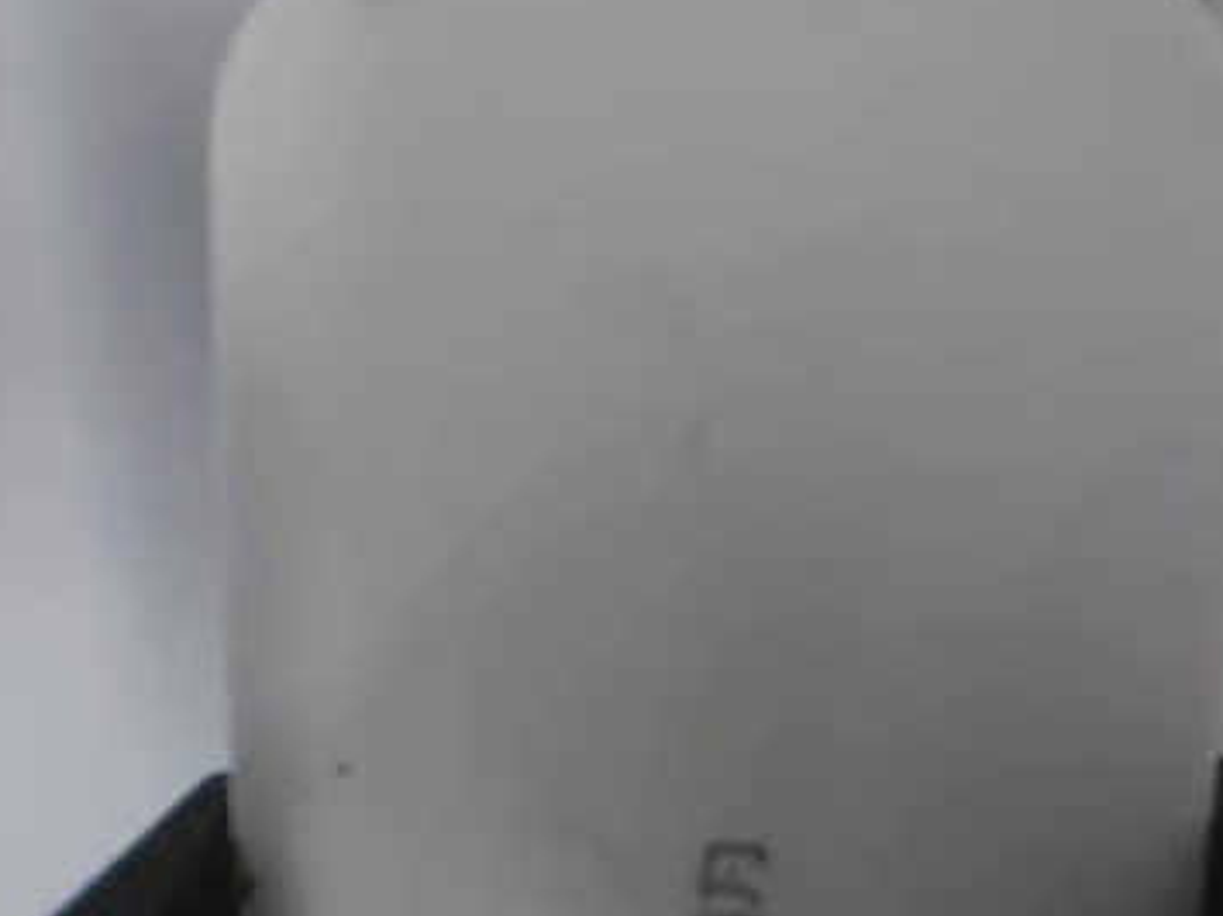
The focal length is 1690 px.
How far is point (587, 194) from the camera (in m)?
0.09
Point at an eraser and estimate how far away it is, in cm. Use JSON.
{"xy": [725, 656], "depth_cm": 9.7}
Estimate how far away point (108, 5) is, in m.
0.13
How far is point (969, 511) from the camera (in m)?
0.10
